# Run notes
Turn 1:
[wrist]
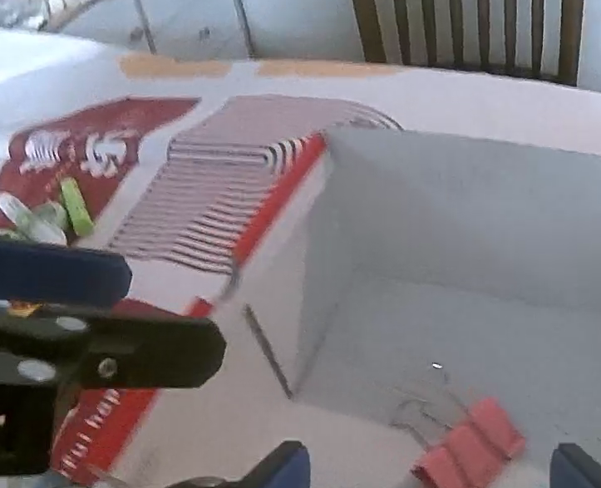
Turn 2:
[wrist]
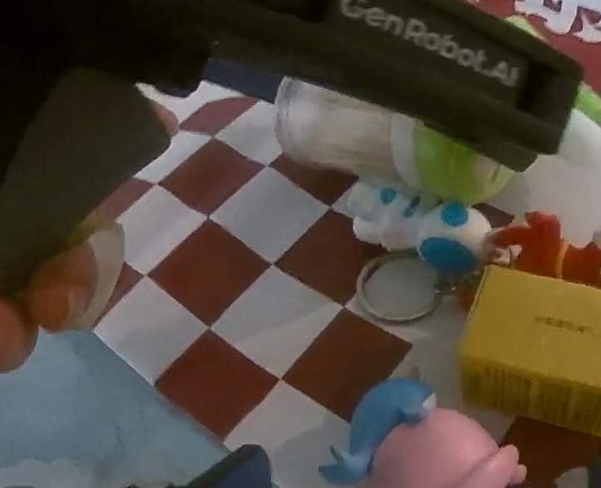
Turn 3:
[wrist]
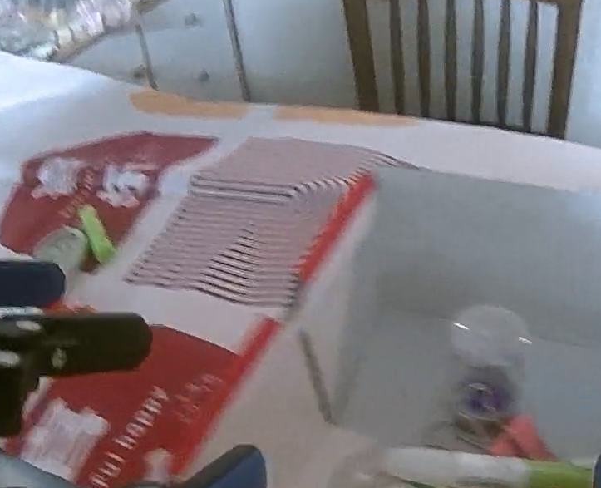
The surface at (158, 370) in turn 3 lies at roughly 40.8 cm from the camera.
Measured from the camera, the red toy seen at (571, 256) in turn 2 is 17.1 cm away.
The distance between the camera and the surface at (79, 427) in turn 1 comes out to 36.3 cm.
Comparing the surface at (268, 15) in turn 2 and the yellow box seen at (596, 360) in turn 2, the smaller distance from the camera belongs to the surface at (268, 15) in turn 2.
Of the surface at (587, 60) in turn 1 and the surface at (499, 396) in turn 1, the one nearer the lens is the surface at (499, 396) in turn 1.
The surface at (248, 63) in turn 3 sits 146.0 cm from the camera.
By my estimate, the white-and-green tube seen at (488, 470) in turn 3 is 26.3 cm from the camera.
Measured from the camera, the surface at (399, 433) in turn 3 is 33.6 cm away.
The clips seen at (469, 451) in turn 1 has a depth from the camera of 27.3 cm.
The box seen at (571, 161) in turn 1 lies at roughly 27.4 cm from the camera.
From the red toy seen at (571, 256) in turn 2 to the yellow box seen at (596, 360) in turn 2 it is 4.0 cm.
